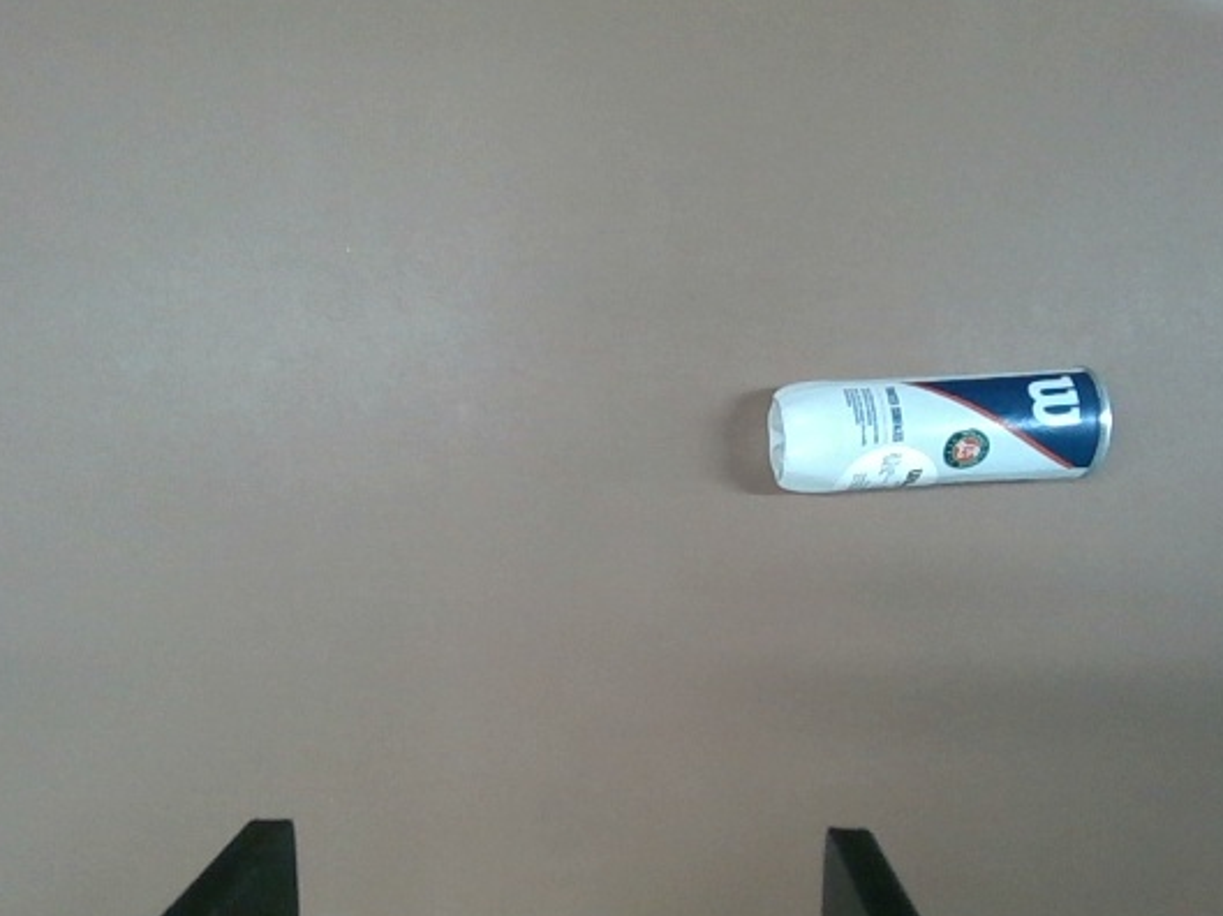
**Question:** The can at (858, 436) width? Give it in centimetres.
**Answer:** 6.8

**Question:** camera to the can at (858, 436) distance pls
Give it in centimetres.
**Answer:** 57.7

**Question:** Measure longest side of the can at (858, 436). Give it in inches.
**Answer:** 8.5

